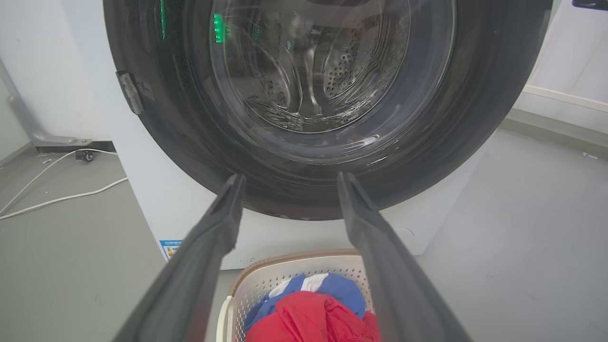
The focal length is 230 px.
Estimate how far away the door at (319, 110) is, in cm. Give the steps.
True size ≈ 47.5 cm
Edge pixels: (131, 110), (509, 110)
Size in pixels = 509 - 131 = 378 px
Distance from the camera = focal length × true size / size in pixels = 230 × 47.5 / 378 = 28.9 cm
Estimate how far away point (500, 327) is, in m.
0.479
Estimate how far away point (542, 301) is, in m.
0.529
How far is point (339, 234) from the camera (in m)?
0.489
